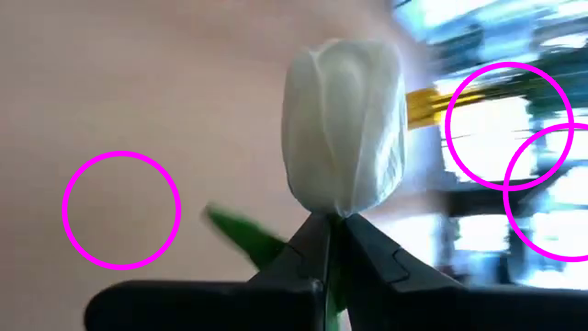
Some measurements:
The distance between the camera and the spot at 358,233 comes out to 0.079 m.
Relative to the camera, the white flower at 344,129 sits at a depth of 0.089 m.
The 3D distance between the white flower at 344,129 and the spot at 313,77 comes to 0.020 m.
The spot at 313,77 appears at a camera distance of 0.095 m.
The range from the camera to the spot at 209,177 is 0.235 m.
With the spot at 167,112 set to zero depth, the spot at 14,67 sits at -0.055 m.
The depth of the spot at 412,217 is 0.462 m.
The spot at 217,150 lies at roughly 0.241 m from the camera.
